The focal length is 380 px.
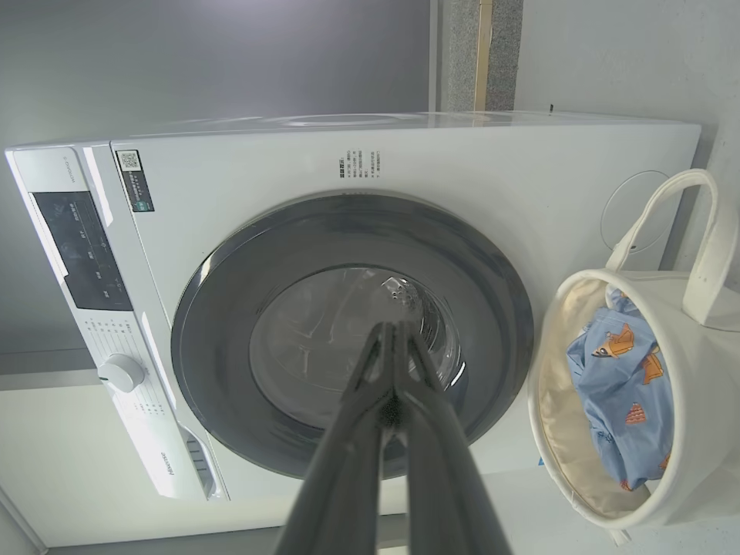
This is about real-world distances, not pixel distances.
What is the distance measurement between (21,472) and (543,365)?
182.8 centimetres

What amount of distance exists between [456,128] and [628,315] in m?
0.28

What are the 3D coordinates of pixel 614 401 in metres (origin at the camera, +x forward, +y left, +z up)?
(0.388, -0.263, -0.134)

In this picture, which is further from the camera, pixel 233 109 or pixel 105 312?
pixel 233 109

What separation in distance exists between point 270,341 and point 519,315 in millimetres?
335

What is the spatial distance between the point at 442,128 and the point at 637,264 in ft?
1.13

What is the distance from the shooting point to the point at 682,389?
296 mm

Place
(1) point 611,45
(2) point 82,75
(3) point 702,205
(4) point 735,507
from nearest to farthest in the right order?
1. (4) point 735,507
2. (3) point 702,205
3. (1) point 611,45
4. (2) point 82,75

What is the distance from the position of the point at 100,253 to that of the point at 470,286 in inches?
17.17

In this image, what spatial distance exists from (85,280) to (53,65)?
1.22m

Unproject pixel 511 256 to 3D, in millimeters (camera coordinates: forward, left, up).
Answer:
(487, -185, 28)

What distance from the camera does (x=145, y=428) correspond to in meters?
0.57

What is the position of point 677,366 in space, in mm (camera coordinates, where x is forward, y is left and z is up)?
(300, -261, -76)

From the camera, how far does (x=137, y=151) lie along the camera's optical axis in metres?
0.40

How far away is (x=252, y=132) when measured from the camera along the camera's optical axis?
41.0 centimetres

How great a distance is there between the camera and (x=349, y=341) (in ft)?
1.83

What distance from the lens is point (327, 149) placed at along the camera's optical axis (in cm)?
41.4

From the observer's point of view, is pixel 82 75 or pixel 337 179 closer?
pixel 337 179

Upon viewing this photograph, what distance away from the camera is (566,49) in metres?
0.74

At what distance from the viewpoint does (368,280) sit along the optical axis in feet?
1.70

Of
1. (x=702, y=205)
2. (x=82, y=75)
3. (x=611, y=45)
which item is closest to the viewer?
(x=702, y=205)

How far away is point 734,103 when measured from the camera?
40.8 cm

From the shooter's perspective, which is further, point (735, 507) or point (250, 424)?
point (250, 424)
